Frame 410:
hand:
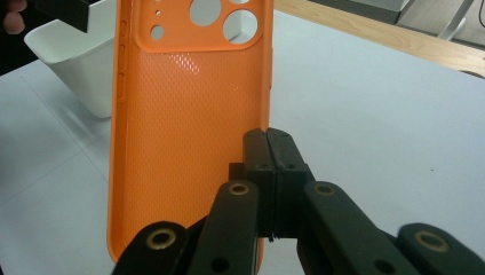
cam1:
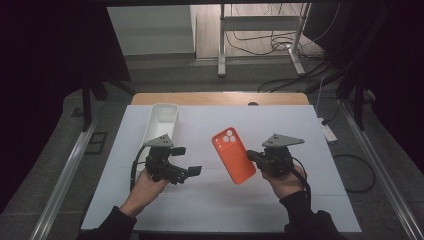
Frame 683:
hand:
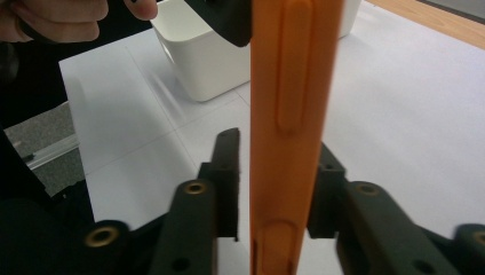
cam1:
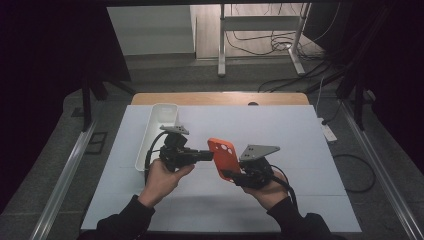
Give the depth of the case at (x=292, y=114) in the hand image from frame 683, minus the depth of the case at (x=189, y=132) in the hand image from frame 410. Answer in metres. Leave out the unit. -0.054
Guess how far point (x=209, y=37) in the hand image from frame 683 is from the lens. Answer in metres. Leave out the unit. 0.250
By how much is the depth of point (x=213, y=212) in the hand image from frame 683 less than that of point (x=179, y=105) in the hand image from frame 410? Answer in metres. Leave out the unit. 0.046
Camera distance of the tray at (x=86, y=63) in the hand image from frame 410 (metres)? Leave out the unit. 0.259
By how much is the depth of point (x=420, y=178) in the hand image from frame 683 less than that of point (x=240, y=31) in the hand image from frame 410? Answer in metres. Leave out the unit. 0.180
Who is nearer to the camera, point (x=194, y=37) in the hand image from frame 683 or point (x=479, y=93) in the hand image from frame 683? point (x=194, y=37) in the hand image from frame 683
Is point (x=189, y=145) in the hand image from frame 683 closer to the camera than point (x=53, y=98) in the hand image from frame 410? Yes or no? yes
